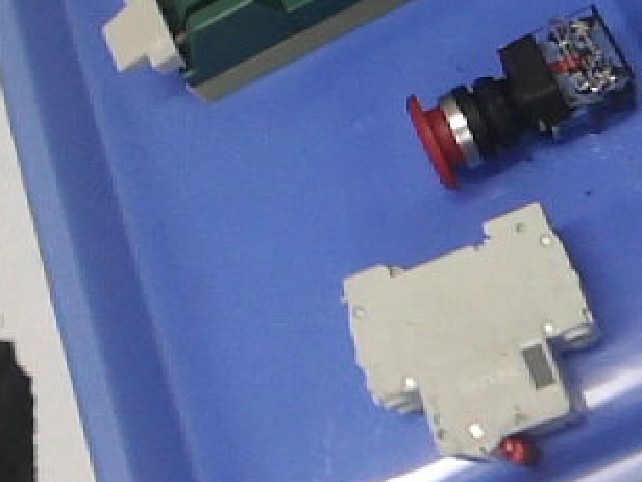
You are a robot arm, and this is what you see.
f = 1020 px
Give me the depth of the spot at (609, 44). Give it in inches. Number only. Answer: 13.4
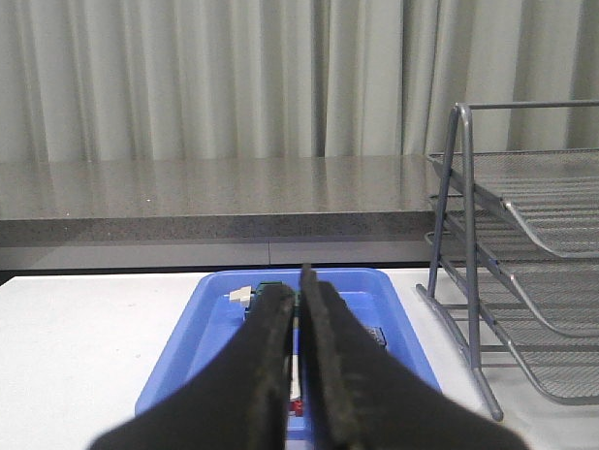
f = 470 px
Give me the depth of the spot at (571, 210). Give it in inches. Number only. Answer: 20.4
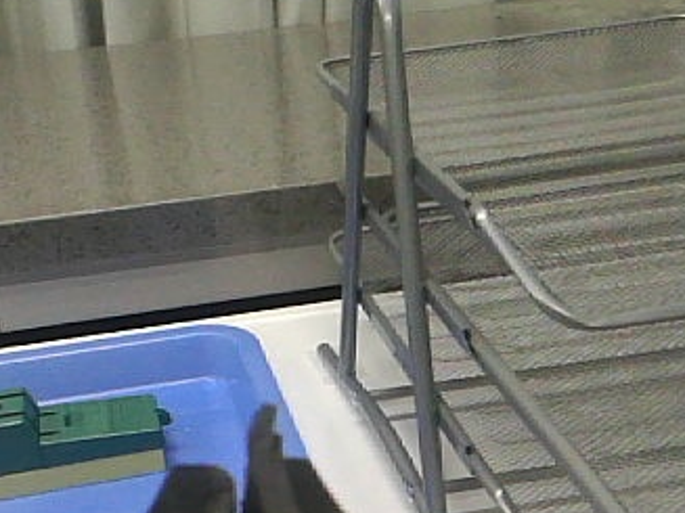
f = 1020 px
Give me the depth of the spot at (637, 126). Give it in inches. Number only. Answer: 24.2
